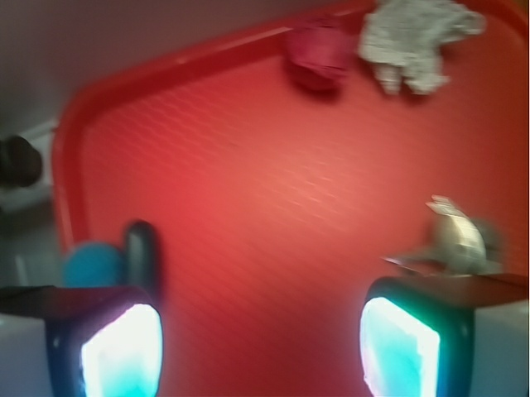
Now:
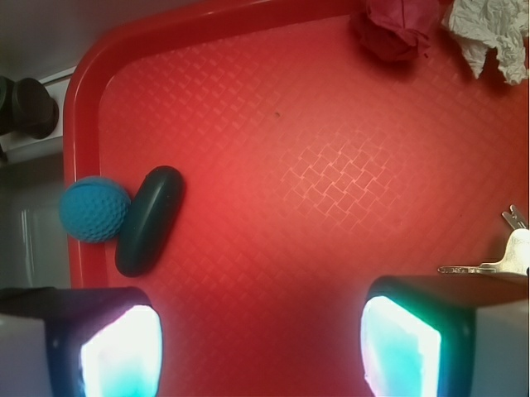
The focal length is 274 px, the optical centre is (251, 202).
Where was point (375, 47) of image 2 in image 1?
[305, 81]
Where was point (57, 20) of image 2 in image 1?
[33, 84]
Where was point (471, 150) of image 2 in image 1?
[397, 154]
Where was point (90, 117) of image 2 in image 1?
[73, 165]
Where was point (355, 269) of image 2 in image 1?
[315, 266]
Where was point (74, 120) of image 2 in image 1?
[59, 170]
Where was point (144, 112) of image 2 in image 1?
[120, 155]
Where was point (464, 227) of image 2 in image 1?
[400, 218]
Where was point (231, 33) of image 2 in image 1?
[186, 81]
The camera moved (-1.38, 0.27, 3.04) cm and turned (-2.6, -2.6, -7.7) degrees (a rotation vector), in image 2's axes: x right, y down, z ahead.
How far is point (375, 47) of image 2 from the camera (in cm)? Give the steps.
In image 1: (305, 81)
Lens distortion: too large to triangulate
Depth ~ 14.8 cm
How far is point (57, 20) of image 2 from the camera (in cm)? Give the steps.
In image 1: (33, 84)
Lens distortion: too large to triangulate
Depth ~ 16.9 cm
